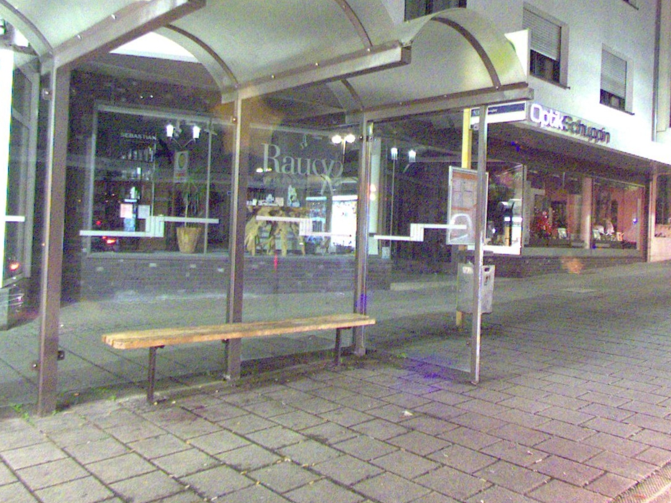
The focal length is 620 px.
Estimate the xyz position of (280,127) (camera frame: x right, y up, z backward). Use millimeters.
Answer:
(-951, 2035, -10329)

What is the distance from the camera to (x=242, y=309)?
27.4 ft

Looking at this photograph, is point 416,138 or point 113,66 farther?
point 416,138

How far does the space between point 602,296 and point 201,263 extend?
6.82m

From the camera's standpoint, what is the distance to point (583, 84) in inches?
614

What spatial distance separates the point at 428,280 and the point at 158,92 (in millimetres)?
5803

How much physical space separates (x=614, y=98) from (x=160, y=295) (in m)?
14.6

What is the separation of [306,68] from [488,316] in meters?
5.03

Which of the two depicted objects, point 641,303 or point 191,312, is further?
point 641,303

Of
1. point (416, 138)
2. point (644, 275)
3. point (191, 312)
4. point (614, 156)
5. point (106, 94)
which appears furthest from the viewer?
point (614, 156)

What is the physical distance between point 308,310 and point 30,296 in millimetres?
3622

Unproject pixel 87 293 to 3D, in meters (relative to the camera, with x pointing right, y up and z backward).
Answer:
(-3.53, -0.57, -8.62)

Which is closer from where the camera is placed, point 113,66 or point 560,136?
point 113,66

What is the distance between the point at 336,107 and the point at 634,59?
11846 millimetres

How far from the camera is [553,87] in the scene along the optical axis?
14533 mm

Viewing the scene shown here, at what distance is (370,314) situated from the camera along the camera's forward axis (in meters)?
8.37

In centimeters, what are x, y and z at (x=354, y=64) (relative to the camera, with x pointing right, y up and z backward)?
(12, 119, -404)

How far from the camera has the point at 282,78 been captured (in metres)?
4.56

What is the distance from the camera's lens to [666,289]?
39.7 feet

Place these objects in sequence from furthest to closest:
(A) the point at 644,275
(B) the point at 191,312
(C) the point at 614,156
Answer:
(C) the point at 614,156 > (A) the point at 644,275 > (B) the point at 191,312

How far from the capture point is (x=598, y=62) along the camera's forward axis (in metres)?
16.2

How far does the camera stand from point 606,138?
13829 millimetres

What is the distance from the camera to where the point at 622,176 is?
17.6m
